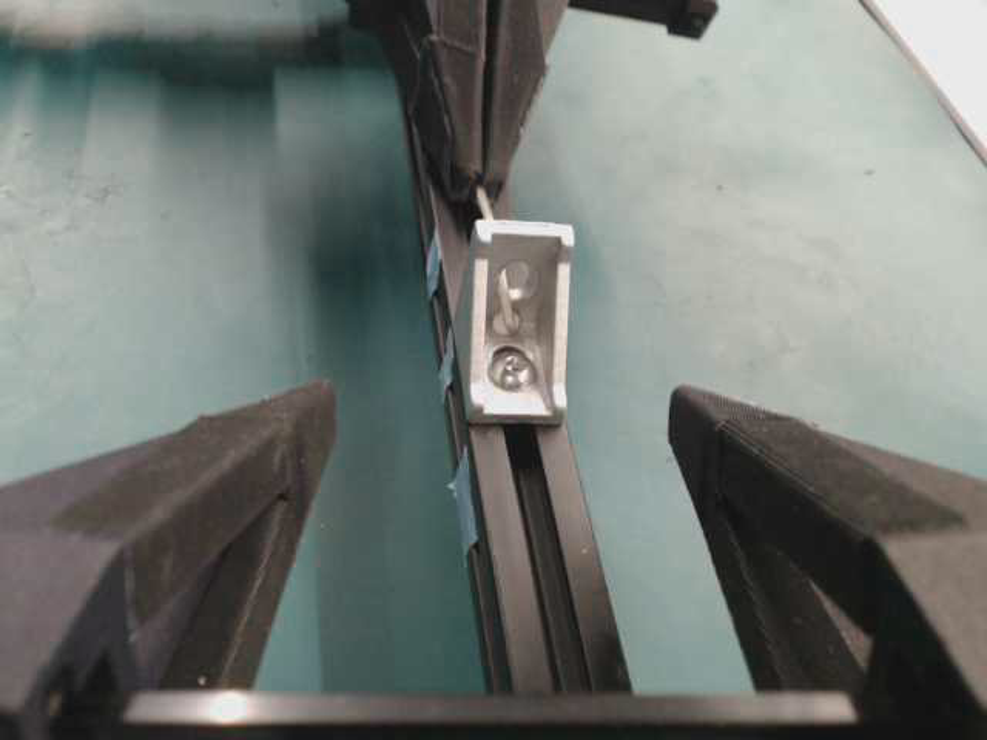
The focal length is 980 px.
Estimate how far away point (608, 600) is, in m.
0.165
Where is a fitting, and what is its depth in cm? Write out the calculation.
Pixel: (525, 332)
Edges: (507, 421), (516, 222)
Size in the image = √((516 - 507)² + (421 - 222)²) = 199 px
Real size ≈ 3.7 cm
Distance = focal length × real size / size in the image = 980 × 3.7 / 199 = 18.2 cm
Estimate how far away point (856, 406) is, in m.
0.253
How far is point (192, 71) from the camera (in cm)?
30.6
